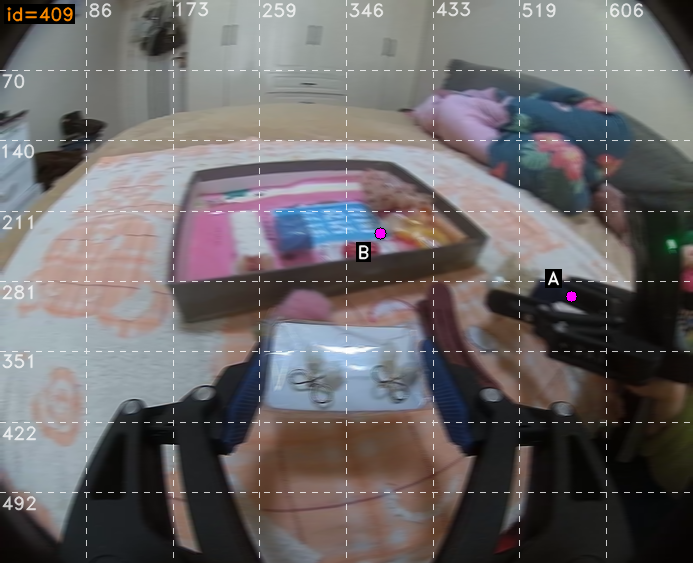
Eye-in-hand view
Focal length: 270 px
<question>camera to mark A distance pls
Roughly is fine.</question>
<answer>164 mm</answer>
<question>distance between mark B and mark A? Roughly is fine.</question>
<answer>211 mm</answer>
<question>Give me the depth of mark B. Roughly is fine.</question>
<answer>297 mm</answer>
